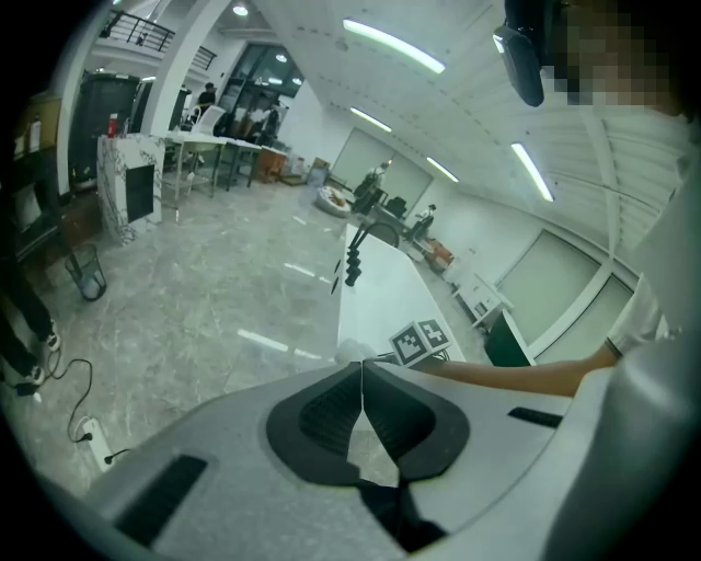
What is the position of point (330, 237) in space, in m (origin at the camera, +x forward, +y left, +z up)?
(2.485, 0.395, 0.684)

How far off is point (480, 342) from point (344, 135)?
696.8cm

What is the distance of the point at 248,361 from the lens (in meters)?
0.744

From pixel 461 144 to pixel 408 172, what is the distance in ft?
9.503

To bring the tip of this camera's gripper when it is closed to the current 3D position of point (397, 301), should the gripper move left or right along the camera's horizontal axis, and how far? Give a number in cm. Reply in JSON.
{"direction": "right", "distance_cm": 36.0}

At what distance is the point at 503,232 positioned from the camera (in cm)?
319.7

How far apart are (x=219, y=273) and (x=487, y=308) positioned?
3.888m

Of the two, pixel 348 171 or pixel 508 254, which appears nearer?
pixel 508 254

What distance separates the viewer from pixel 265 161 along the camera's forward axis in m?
2.883

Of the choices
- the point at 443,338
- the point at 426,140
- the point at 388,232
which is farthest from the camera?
the point at 426,140

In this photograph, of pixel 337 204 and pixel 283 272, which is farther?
pixel 337 204

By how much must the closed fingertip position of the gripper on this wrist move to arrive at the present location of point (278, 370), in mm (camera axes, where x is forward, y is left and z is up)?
(685, 429, -435)

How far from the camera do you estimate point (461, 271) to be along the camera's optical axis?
3.902 m

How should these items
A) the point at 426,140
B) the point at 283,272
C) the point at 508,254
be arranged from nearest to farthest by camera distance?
the point at 283,272 < the point at 508,254 < the point at 426,140

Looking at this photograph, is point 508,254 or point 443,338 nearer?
point 443,338

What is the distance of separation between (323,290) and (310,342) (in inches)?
21.64

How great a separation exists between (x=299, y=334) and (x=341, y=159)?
6.137 meters

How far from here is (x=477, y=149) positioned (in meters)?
2.337

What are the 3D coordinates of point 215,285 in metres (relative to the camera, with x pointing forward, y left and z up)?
(0.940, 0.966, -0.026)

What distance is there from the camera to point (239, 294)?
1.007m

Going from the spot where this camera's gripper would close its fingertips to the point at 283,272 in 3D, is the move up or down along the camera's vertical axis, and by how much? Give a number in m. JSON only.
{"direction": "up", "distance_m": 0.136}

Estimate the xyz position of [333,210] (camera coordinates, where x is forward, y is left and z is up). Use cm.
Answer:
(343.1, 48.8, 154.2)

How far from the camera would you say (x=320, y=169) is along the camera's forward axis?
484.3 cm

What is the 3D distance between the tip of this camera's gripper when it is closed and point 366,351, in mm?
336

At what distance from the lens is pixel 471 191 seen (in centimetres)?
433.9

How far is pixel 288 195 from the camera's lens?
317.2cm

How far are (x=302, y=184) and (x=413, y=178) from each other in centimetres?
388.9
